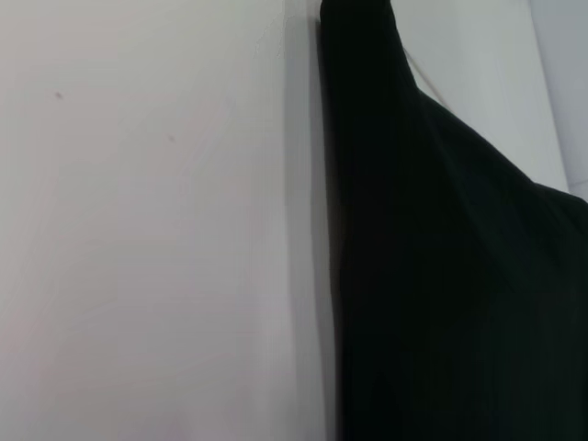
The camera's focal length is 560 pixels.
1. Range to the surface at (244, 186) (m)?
0.189 m
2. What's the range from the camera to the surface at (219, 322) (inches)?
6.4 in
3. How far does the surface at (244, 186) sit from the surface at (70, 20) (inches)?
2.8 in
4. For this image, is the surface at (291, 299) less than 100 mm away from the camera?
no
